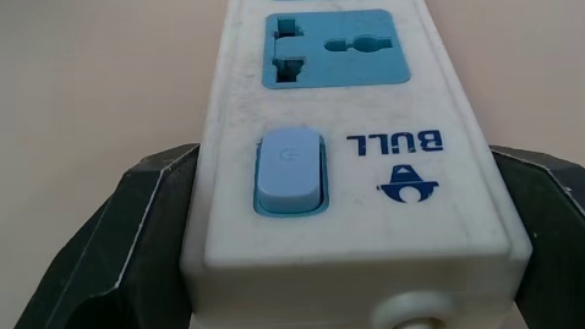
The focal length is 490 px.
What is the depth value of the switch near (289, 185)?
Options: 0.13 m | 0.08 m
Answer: 0.08 m
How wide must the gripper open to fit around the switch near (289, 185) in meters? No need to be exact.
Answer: 0.01 m
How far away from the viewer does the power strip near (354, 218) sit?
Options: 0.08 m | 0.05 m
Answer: 0.08 m
